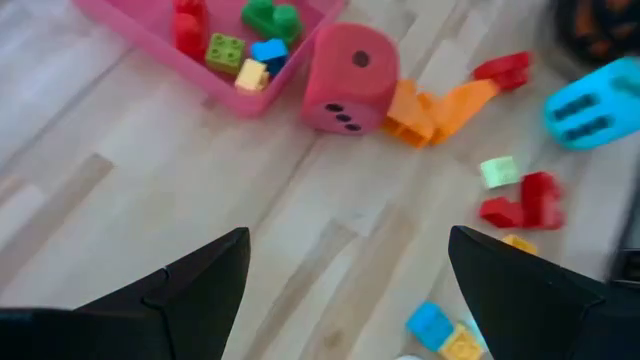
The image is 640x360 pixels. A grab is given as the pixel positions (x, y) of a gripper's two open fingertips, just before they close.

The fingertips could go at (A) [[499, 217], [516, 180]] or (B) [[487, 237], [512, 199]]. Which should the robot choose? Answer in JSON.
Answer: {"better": "B", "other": "finger_hits_object"}

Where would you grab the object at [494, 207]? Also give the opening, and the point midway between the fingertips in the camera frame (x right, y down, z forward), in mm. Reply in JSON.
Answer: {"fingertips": [[476, 189], [510, 243]], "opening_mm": 71, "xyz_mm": [193, 38, 364]}

